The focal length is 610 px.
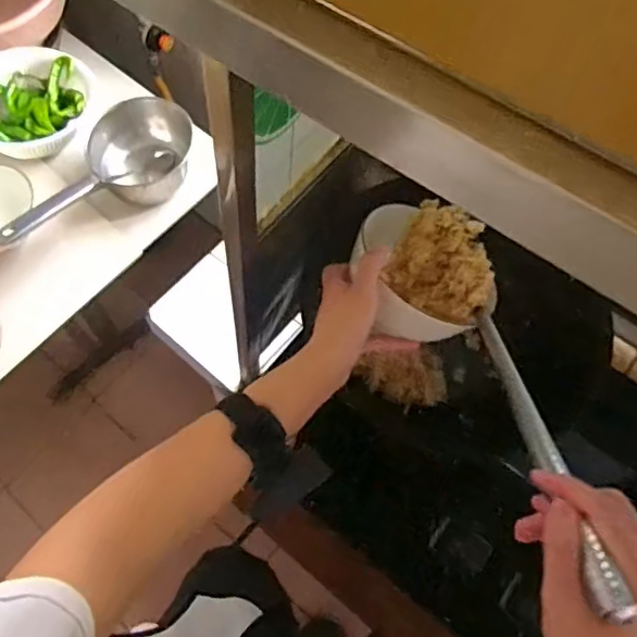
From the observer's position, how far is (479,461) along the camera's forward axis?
2.384 feet

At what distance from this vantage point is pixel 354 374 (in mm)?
717

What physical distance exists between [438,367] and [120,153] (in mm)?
573

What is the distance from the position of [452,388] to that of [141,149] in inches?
23.06

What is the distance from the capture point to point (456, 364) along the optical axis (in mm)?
760

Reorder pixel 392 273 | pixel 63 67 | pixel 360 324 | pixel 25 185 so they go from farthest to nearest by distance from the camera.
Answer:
pixel 63 67
pixel 25 185
pixel 392 273
pixel 360 324

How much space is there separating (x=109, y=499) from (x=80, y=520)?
0.02m

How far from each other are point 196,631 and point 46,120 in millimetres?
763

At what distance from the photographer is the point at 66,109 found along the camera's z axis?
894 millimetres

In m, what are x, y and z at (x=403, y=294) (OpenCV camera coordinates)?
(0.075, -0.024, 0.571)

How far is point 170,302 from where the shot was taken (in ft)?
3.06

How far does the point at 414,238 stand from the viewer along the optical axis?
0.57 m

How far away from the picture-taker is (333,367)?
50.4cm

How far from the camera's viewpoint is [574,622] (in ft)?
1.20

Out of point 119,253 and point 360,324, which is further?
point 119,253

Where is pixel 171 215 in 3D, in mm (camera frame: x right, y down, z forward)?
(-223, -157, 897)

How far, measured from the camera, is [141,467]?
16.43 inches

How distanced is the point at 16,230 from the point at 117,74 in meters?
0.39

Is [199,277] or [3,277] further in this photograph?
[199,277]

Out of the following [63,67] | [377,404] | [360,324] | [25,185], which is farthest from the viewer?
[63,67]

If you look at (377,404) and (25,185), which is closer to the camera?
(377,404)

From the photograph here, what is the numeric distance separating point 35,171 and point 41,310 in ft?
0.74

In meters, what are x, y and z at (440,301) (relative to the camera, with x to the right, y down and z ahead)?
(0.106, -0.016, 0.558)
